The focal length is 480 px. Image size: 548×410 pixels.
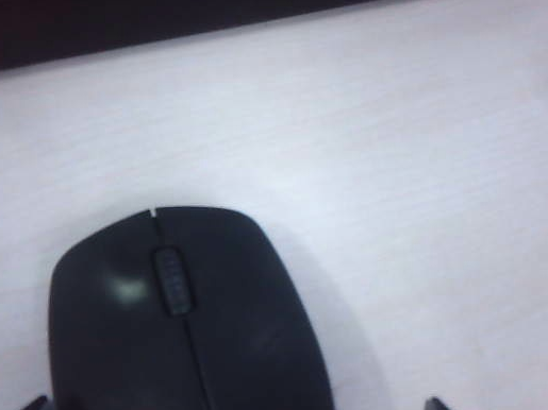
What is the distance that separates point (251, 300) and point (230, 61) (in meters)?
0.09

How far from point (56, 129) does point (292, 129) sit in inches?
2.98

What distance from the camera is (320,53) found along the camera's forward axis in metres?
0.18

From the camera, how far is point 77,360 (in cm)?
10.7

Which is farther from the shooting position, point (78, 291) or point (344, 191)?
point (344, 191)

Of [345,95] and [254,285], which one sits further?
[345,95]

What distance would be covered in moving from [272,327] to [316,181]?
61mm

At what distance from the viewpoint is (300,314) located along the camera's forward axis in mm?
125

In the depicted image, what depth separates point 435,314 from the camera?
0.510 ft

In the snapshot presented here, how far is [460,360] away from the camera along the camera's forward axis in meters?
0.15

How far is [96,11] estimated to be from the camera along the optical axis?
150 millimetres

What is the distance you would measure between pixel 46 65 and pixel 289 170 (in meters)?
0.09

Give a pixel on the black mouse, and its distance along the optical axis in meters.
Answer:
(192, 343), 0.110 meters

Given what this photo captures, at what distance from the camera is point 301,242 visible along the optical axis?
0.509ft

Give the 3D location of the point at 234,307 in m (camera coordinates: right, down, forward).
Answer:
(-0.010, 0.025, 0.119)

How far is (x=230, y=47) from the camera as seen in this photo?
177mm

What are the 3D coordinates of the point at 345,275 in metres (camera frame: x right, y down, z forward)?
(0.023, 0.023, 0.154)
